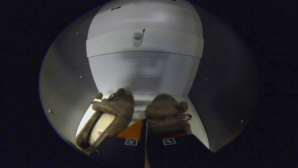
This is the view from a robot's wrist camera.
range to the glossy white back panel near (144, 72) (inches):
8
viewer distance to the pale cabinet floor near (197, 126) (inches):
6
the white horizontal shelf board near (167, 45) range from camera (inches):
6
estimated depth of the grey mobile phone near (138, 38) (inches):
6
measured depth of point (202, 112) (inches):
7
